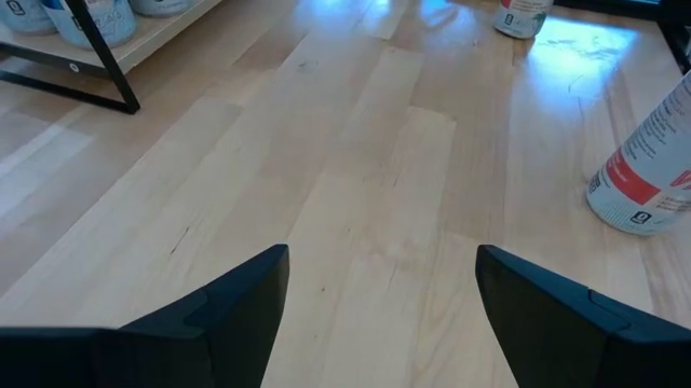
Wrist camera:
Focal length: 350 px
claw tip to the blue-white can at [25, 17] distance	0.357 m
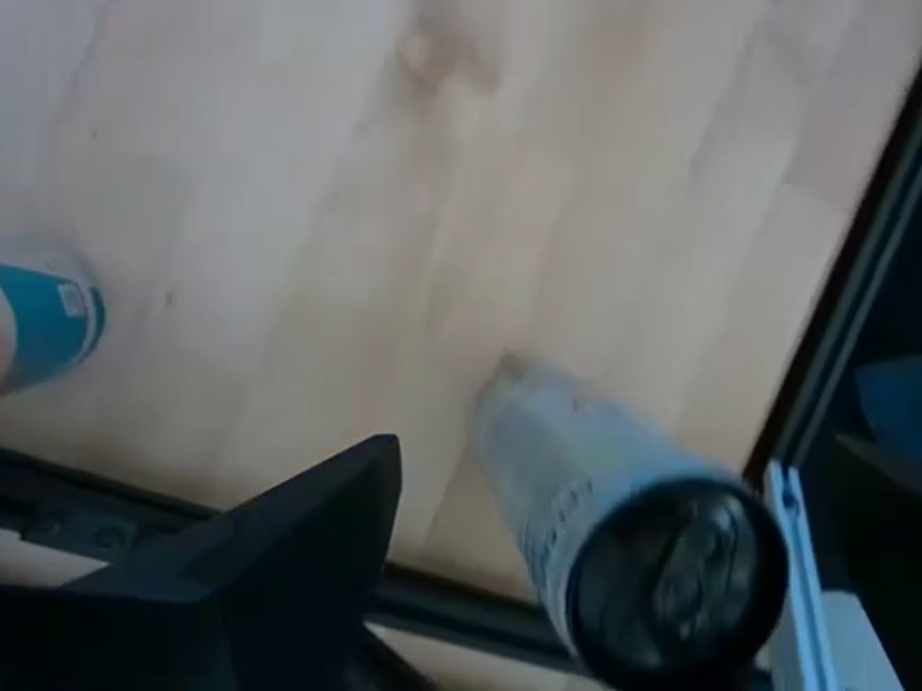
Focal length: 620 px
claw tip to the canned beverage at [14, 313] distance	0.179 m
